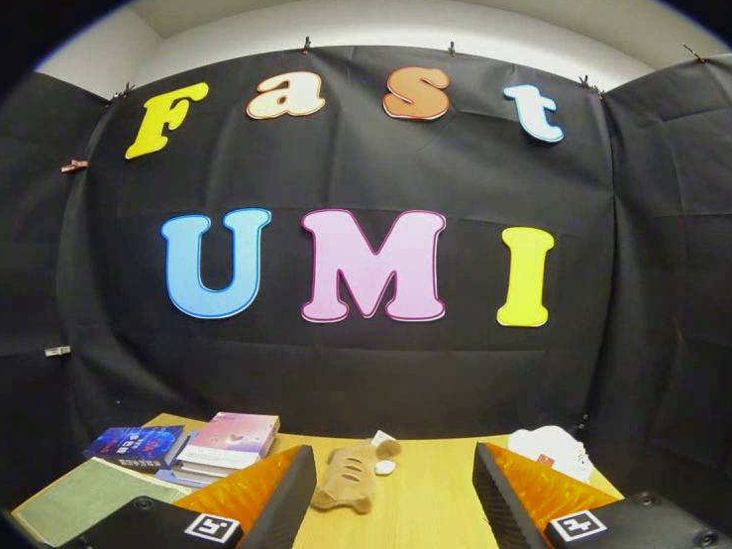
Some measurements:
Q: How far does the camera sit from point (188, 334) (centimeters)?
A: roughly 80.0 centimeters
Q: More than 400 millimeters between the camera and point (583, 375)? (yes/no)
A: yes
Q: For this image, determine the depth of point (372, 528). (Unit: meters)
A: roughly 0.364 meters
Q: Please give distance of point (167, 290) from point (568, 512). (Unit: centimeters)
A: roughly 97.1 centimeters
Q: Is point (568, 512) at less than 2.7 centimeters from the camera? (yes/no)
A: no
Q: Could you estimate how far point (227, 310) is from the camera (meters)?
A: roughly 0.793 meters
